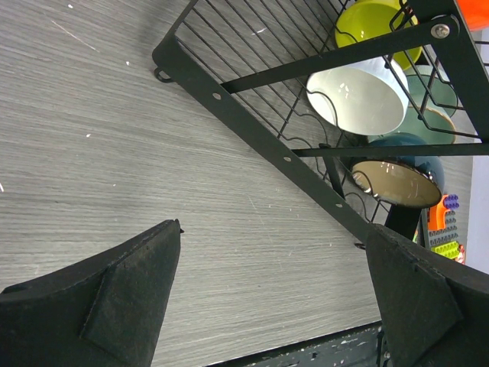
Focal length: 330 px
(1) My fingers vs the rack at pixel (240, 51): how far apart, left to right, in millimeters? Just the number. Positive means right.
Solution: -37
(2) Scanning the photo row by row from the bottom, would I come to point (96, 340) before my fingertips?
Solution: yes
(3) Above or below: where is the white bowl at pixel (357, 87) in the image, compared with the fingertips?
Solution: above
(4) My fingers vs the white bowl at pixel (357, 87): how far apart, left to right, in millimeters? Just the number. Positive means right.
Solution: 98
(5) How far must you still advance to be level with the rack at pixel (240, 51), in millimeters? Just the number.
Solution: 260
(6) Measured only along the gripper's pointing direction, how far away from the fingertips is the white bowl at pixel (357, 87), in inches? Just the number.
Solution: 10.2
